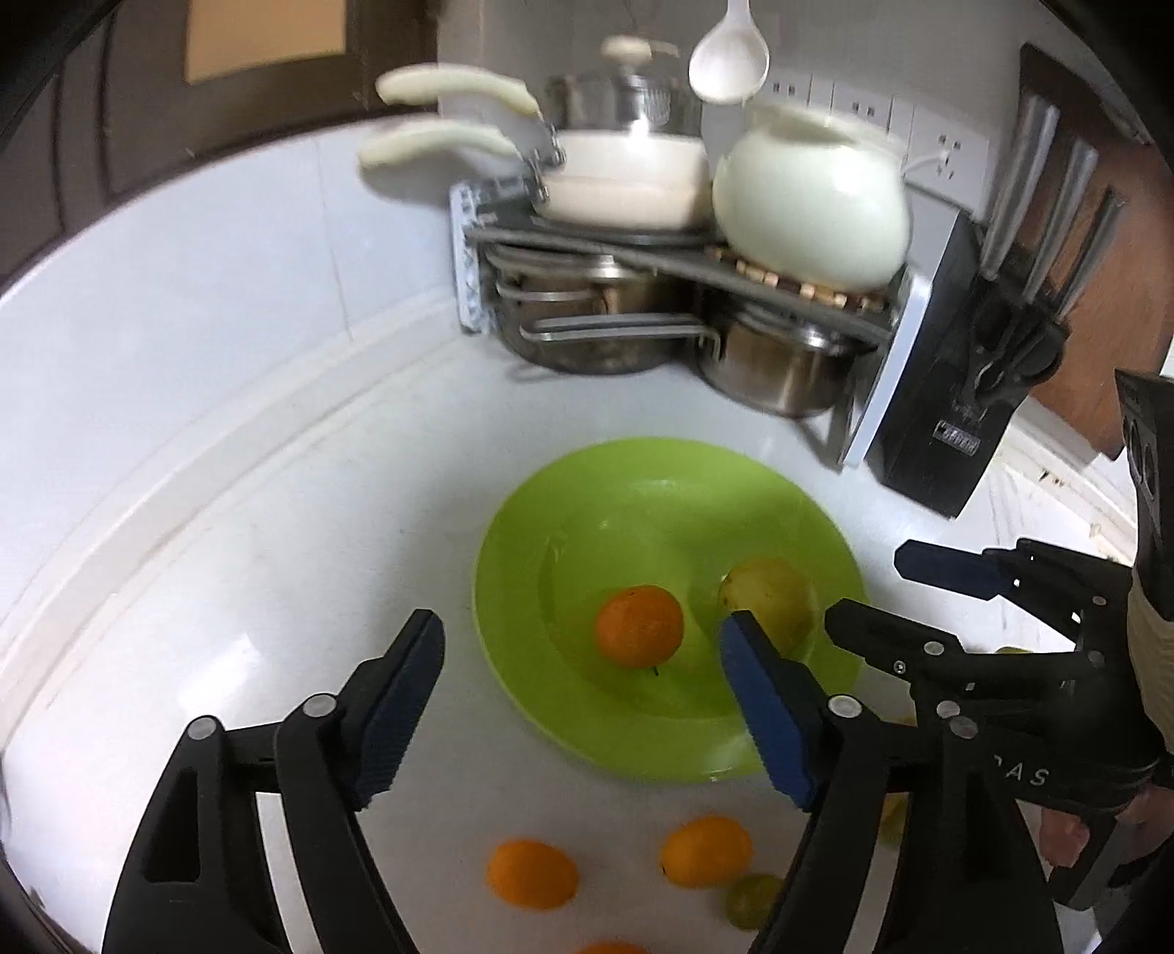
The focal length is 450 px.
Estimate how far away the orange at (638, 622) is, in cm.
20.6
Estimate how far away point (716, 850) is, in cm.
12.9
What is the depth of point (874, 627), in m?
0.125
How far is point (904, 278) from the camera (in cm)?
22.5
